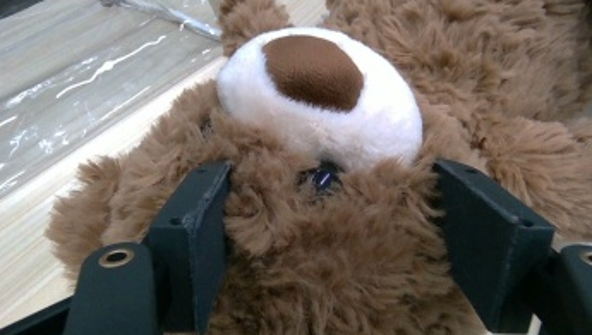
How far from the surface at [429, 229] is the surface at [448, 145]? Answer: 1.0 in
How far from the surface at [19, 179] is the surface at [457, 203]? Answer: 10.6 in
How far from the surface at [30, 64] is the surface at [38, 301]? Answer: 9.7 in
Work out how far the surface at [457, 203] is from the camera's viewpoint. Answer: 3.4 in
